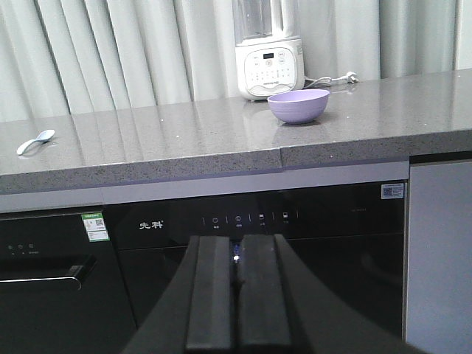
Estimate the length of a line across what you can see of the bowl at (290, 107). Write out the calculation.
Physical size ~ 11.5 cm
Edges: (270, 109), (325, 104)
Size in the image = sqrt((325 - 270)**2 + (109 - 104)**2) = 55 px
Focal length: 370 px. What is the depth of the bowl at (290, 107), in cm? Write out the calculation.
Distance from the camera = focal length * physical size / size in the image = 370 * 11.5 / 55 = 77.4 cm
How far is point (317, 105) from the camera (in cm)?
75.8
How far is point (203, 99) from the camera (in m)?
1.294
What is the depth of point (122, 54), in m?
1.267
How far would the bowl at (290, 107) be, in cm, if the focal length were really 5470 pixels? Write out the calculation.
Distance from the camera = focal length * physical size / size in the image = 5470 * 11.5 / 55 = 1143.7 cm
